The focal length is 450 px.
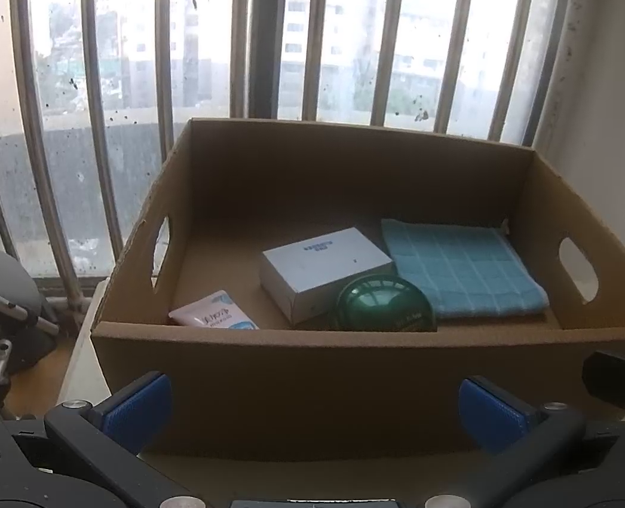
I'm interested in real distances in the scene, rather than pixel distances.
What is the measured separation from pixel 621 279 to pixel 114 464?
0.37 m

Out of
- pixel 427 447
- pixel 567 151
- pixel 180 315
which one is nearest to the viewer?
pixel 427 447

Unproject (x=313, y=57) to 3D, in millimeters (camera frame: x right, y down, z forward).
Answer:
(1, -301, 644)

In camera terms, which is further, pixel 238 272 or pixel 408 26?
pixel 408 26

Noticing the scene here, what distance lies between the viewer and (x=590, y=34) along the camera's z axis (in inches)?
27.14

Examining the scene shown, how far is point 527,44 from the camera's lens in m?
0.69

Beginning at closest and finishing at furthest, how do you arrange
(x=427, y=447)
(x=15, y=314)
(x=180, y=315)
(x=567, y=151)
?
(x=427, y=447)
(x=180, y=315)
(x=15, y=314)
(x=567, y=151)

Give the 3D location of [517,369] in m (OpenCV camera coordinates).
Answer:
(0.110, 0.060, 0.217)

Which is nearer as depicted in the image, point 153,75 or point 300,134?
point 300,134

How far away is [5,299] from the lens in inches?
21.24

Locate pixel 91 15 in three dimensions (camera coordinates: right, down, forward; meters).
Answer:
(-0.329, -0.359, 0.543)

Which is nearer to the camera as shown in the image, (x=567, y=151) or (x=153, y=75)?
(x=153, y=75)

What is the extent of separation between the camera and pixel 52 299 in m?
0.83

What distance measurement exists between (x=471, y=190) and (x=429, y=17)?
36.4 centimetres

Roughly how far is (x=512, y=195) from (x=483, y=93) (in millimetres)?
355

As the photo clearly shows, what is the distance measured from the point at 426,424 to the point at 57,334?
778mm

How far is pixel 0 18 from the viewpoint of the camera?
50.8 cm

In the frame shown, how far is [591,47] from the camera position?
2.343ft

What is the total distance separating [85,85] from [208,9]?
0.741 ft

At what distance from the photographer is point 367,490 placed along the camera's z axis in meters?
0.25

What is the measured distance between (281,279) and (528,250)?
27.4cm

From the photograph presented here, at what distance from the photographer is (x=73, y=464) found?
2.84 inches

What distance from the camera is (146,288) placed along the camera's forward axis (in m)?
0.28
